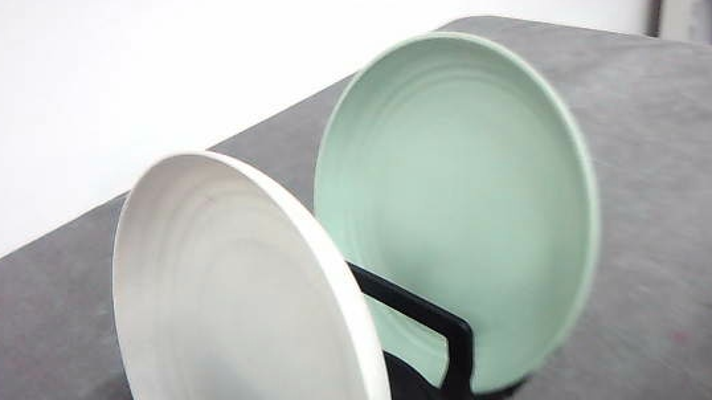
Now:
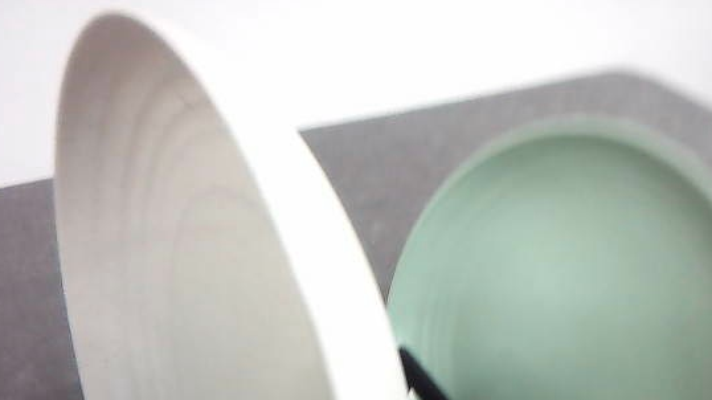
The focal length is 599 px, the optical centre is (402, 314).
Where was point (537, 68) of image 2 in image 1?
[388, 35]
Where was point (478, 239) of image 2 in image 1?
[368, 158]
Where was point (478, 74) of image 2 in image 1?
[339, 56]
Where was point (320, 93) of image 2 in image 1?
[208, 115]
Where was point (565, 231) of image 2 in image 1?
[427, 123]
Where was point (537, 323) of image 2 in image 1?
[434, 203]
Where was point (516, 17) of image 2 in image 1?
out of view
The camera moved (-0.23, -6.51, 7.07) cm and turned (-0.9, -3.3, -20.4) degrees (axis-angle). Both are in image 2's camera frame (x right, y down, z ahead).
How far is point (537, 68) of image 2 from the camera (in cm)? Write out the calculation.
Match in image 1: (388, 35)
Lens distortion: small
Corrected for the turn = (388, 35) rotated by (0.9, 3.3, 20.4) degrees = (523, 41)
Disparity in y = 41 - 68 = -27 px
Pixels from centre = 41 - 314 = -273 px
Depth = (focal length * move down - pixels from centre * move ahead) / disparity = (599 * (-6.51) - (-273) * 7.07) / (-27) = (-3899.49 - (-1930.11)) / (-27) = -1969.38 / (-27) = 72.9 cm
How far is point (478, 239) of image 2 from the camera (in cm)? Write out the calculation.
Match in image 1: (368, 158)
Lens distortion: small
Corrected for the turn = (368, 158) rotated by (0.9, 3.3, 20.4) degrees = (460, 152)
Disparity in y = 152 - 239 = -87 px
Pixels from centre = 152 - 314 = -162 px
Depth = (focal length * move down - pixels from centre * move ahead) / disparity = (599 * (-6.51) - (-162) * 7.07) / (-87) = (-3899.49 - (-1145.34)) / (-87) = -2754.15 / (-87) = 31.7 cm
